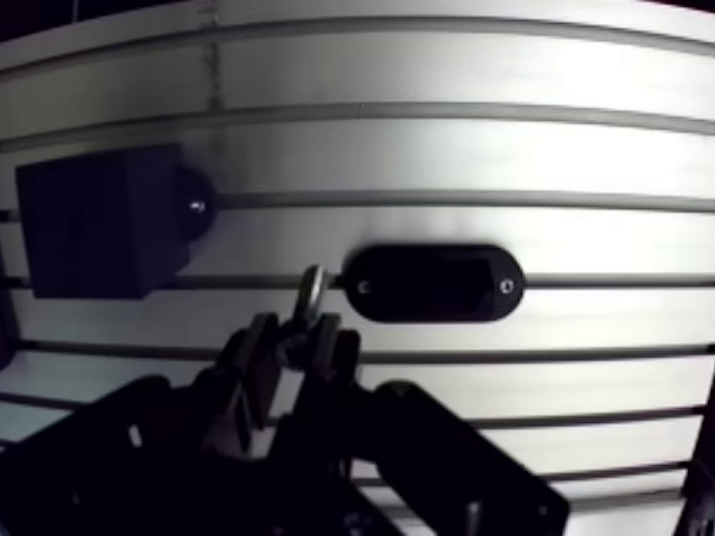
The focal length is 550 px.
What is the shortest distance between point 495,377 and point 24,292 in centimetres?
34.0

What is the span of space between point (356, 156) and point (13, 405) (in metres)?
0.35

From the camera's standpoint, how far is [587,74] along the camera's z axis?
27.8 centimetres

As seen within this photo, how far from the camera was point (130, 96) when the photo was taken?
1.000 ft

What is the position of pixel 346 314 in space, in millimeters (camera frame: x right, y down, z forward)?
(-7, 28, 332)

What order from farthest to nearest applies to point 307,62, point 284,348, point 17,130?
point 17,130 > point 307,62 > point 284,348

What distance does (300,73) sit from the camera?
0.964 feet

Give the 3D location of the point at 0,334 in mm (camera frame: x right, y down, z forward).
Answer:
(-275, 48, 353)

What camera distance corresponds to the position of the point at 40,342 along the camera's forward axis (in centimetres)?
37.0

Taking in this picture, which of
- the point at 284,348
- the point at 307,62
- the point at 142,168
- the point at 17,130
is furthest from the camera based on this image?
the point at 17,130

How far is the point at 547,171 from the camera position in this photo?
0.30m

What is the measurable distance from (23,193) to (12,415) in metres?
0.24

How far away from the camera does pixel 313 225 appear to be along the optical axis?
1.045 feet

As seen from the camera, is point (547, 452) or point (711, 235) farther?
point (547, 452)

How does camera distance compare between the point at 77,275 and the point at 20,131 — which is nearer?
the point at 77,275

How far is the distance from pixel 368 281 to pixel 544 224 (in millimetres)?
107

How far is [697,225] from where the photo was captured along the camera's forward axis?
0.29 meters

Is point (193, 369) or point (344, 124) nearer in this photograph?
point (344, 124)

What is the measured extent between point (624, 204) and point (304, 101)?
7.84 inches

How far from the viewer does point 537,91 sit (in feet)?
0.93

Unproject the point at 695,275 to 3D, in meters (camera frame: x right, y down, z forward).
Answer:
(0.222, 0.004, 0.311)

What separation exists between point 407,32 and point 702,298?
0.825 feet

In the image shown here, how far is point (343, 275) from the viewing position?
323 mm
